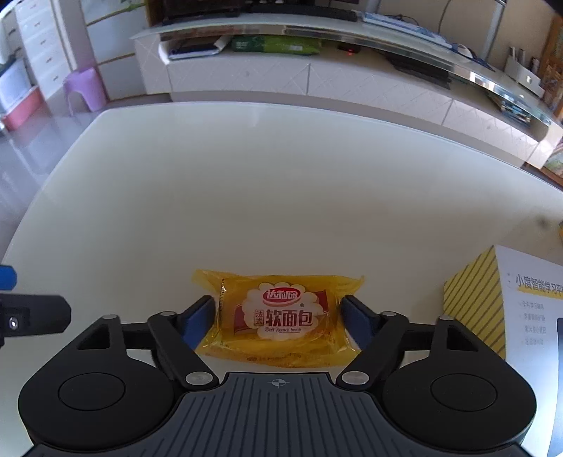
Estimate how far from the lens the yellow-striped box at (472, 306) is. 5 in.
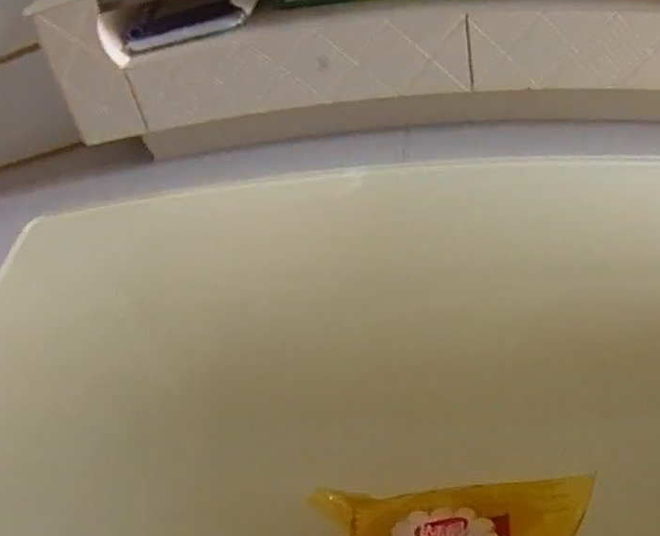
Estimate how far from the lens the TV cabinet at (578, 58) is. 39 in.
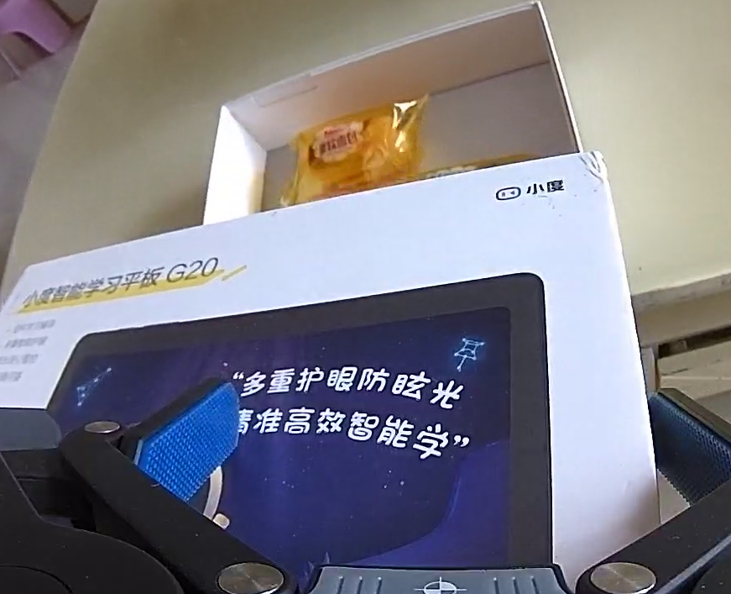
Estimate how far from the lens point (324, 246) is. 7 in.
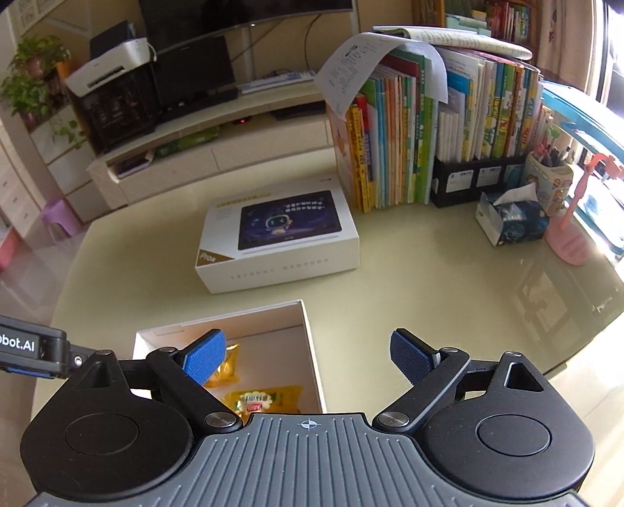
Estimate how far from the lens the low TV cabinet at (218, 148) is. 49 in.
